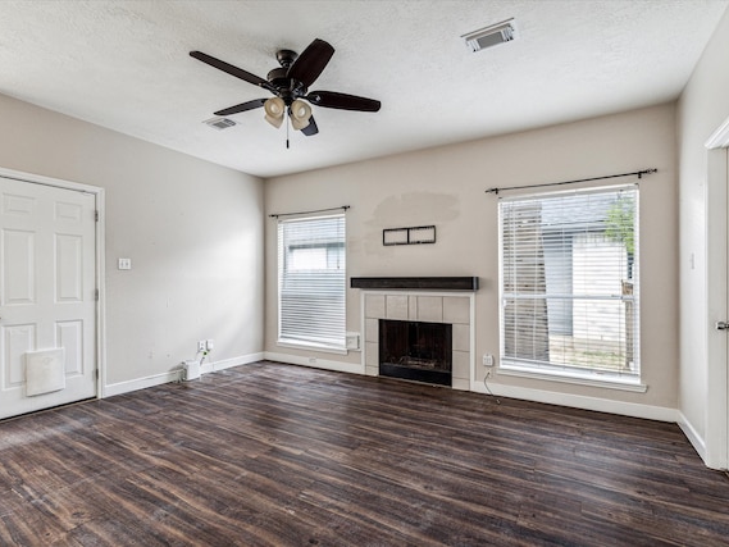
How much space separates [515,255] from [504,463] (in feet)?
7.35

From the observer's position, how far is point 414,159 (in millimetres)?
4886

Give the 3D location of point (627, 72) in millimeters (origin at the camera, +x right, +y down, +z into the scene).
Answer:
(1998, -1532, 3042)

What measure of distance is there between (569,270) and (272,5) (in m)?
3.44

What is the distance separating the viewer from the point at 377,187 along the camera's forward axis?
17.0 ft

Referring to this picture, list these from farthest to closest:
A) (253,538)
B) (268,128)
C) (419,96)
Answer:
(268,128)
(419,96)
(253,538)

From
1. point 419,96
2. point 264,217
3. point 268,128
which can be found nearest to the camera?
point 419,96

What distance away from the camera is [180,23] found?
2.46 meters

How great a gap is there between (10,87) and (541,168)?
4887 mm

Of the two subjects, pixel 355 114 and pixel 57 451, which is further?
pixel 355 114

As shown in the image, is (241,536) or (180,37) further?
(180,37)

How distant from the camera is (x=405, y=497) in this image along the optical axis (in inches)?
90.1

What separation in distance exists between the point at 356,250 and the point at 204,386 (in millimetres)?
2519

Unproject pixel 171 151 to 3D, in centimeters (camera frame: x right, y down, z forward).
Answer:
(-237, -149, 483)

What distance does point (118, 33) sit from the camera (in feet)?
8.40

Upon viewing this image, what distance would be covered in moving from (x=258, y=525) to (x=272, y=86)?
266 cm

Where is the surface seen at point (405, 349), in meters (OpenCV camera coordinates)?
(0.52, 0.96, 5.02)

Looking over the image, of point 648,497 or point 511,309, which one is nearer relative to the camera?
point 648,497

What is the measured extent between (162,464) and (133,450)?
390 mm

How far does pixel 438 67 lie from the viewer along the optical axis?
2981 millimetres

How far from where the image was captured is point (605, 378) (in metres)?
3.77

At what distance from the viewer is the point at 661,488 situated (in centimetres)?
240

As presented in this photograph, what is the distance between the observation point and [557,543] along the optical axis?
1901 mm
